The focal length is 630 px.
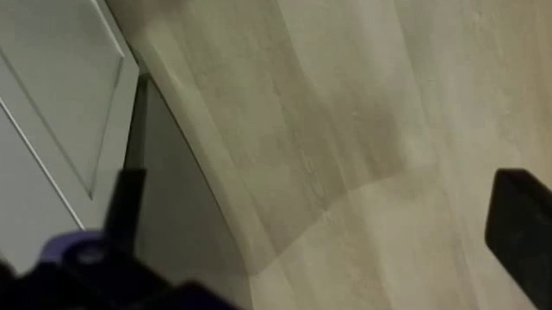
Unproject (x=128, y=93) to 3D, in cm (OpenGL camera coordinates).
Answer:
(-27.4, 11.5, -115.0)

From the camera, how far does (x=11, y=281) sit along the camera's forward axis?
106 millimetres

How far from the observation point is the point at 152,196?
1.061 metres

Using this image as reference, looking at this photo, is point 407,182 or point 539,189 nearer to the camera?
point 539,189

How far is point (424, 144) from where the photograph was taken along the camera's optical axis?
155.3cm

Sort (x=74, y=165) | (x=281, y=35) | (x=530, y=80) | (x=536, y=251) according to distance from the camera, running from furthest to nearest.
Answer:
(x=530, y=80), (x=281, y=35), (x=74, y=165), (x=536, y=251)

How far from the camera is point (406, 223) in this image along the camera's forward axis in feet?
5.480

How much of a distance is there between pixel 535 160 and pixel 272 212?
2.095ft

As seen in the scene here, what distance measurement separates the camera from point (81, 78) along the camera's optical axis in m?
0.922

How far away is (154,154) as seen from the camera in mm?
1168

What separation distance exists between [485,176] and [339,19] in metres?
0.558

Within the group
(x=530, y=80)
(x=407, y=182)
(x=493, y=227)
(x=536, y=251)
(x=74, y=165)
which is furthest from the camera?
(x=407, y=182)

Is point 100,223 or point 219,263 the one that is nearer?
point 100,223

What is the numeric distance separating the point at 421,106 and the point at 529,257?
54.47 inches

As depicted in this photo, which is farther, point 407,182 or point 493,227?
point 407,182

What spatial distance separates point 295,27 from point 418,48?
0.904ft

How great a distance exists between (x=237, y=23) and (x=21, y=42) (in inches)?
26.09

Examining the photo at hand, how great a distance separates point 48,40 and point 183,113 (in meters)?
0.611

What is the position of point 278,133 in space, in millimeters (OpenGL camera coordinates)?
(3, 50, -1501)

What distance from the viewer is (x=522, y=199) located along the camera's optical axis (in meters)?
0.152

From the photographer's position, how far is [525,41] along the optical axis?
1.439 meters

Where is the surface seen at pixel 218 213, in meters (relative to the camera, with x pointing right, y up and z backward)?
(-0.147, -0.148, -1.594)

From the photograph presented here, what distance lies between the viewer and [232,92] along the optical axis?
1.431 metres
